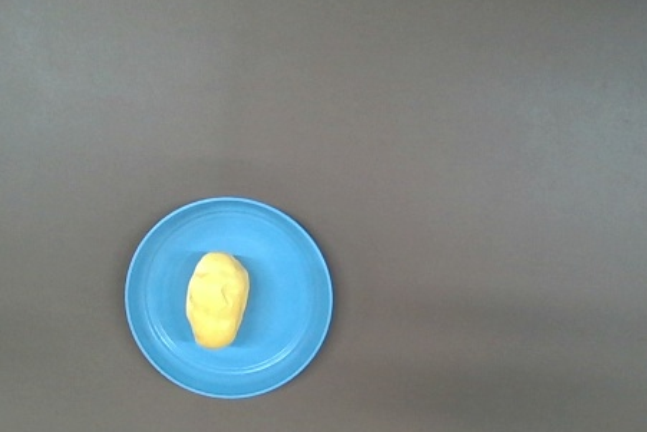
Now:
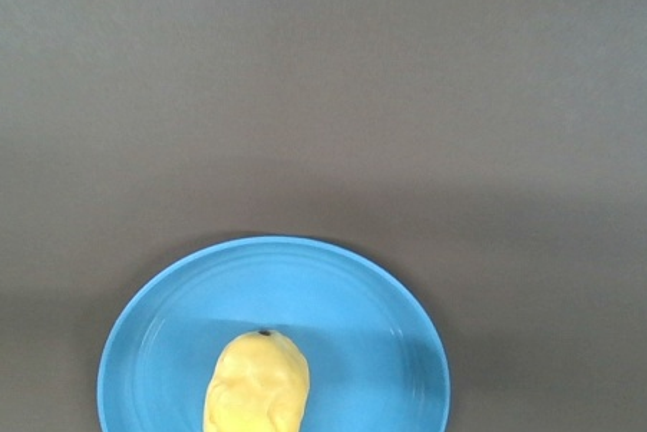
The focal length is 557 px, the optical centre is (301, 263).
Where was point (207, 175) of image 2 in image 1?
[195, 167]
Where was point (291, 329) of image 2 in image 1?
[241, 257]
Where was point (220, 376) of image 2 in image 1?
[196, 273]
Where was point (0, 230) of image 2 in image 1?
[76, 195]
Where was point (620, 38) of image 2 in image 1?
[422, 97]
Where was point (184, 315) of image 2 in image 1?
[178, 247]
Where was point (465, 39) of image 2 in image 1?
[338, 96]
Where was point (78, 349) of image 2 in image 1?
[114, 269]
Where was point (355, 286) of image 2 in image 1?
[278, 232]
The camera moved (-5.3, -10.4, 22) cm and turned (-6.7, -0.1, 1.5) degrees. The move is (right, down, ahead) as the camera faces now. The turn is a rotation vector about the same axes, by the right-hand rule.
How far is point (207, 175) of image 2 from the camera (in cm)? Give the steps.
In image 1: (195, 167)
Lens distortion: small
Without the rotation = (195, 167) rotated by (6.7, 0.1, -1.5) degrees = (190, 101)
Shift in y = 101 - 175 = -74 px
Pixels from centre = 101 - 263 = -162 px
Depth = (focal length · move down - pixels from centre · move ahead) / shift = (557 · (-10.4) - (-162) · 22) / (-74) = (-5792.8 - (-3564)) / (-74) = -2228.8 / (-74) = 30.1 cm
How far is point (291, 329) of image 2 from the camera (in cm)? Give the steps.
In image 1: (241, 257)
Lens distortion: small
Without the rotation = (241, 257) rotated by (6.7, 0.1, -1.5) degrees = (241, 193)
Shift in y = 193 - 329 = -136 px
Pixels from centre = 193 - 263 = -70 px
Depth = (focal length · move down - pixels from centre · move ahead) / shift = (557 · (-10.4) - (-70) · 22) / (-136) = (-5792.8 - (-1540)) / (-136) = -4252.8 / (-136) = 31.3 cm
